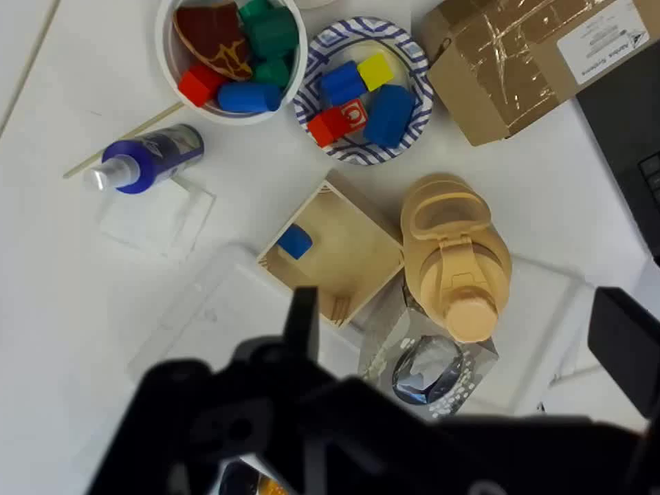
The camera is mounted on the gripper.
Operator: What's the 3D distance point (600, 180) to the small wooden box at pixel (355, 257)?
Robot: Just about 11.9 inches.
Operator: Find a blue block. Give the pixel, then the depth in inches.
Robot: (294, 241), 24.5 inches
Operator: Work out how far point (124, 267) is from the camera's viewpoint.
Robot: The camera is 26.7 inches from point (124, 267).
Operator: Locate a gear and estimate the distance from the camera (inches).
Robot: The camera can't see the gear from here.
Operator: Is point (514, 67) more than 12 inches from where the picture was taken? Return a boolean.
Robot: True
